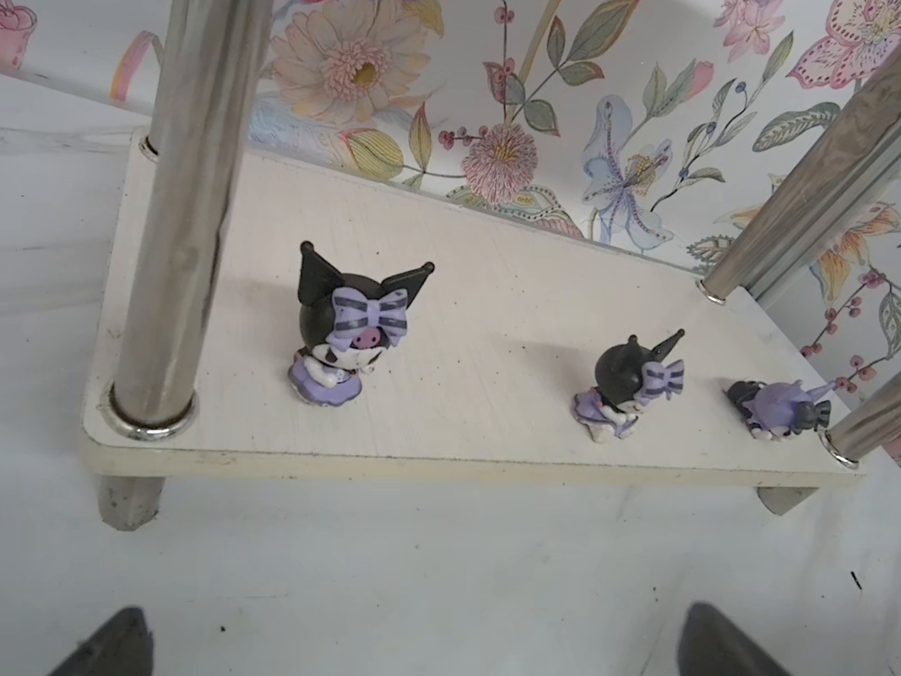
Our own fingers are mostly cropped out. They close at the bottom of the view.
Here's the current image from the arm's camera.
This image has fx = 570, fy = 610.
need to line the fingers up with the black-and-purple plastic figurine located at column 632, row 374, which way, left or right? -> right
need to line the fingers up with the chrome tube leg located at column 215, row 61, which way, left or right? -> left
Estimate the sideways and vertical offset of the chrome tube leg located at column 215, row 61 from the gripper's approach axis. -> left 4.2 cm, up 7.9 cm
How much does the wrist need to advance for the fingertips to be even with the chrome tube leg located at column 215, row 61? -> 7.3 cm
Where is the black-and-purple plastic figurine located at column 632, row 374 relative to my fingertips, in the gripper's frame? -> right 10.6 cm, down 5.9 cm, forward 17.1 cm
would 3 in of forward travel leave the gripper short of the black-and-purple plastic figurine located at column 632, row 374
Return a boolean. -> true
